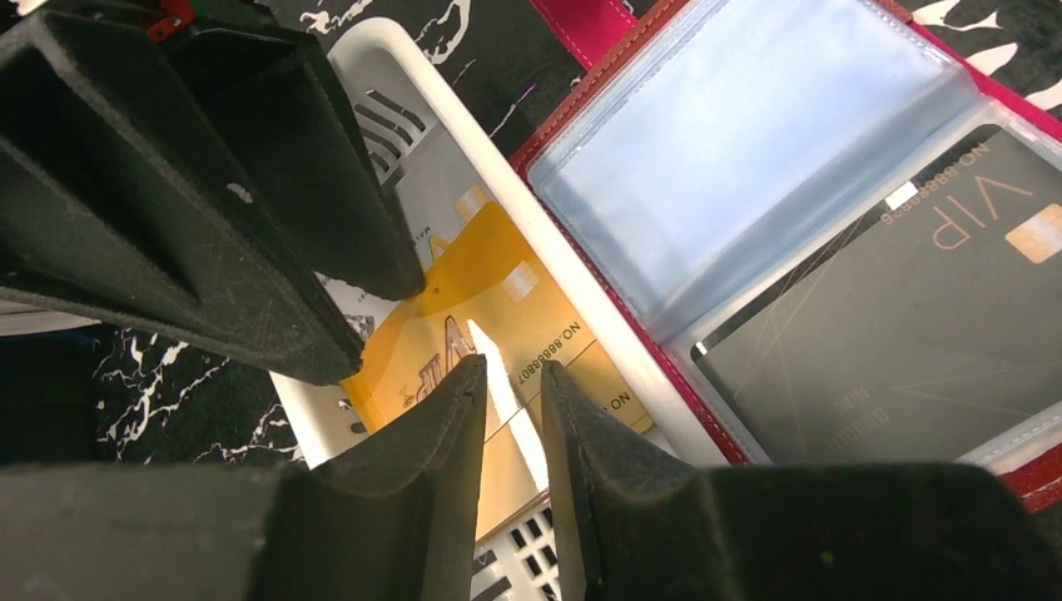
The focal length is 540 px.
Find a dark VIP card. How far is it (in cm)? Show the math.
Position in the image: (887, 359)
Opposite edges: (848, 228), (1003, 430)
Size in pixels = sqrt((1003 - 848)^2 + (430 - 228)^2) = 255 px
Physical size: about 5.4 cm
Depth = focal length * physical size / size in pixels = 540 * 5.4 / 255 = 11.4 cm
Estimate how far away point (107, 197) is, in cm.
10.5
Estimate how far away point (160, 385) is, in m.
0.289
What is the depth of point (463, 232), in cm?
16.9
